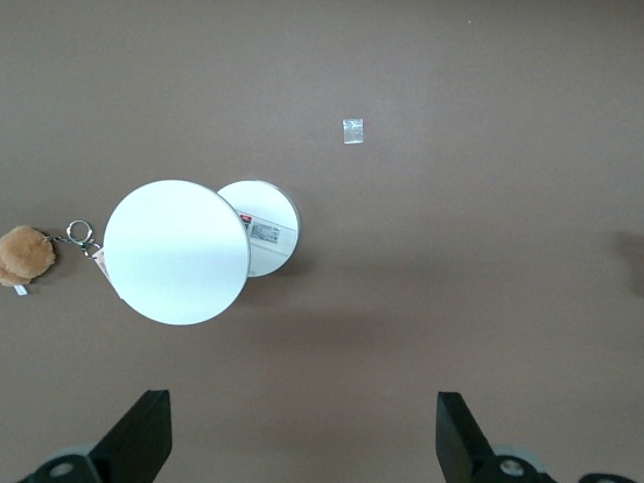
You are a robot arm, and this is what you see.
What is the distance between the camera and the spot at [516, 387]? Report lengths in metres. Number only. 0.608
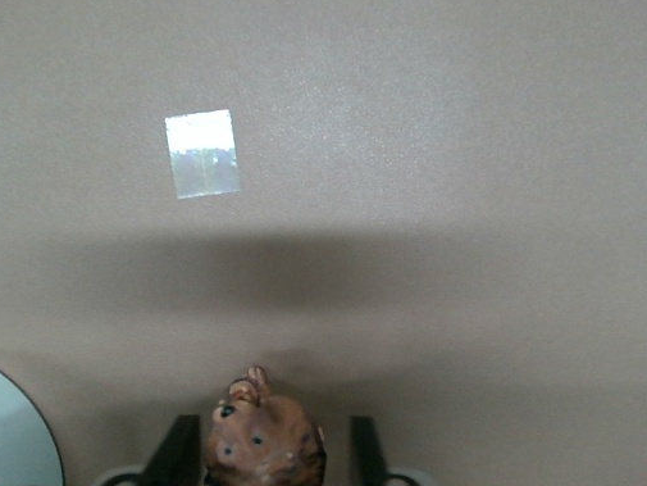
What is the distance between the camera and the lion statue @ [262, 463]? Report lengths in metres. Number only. 0.122
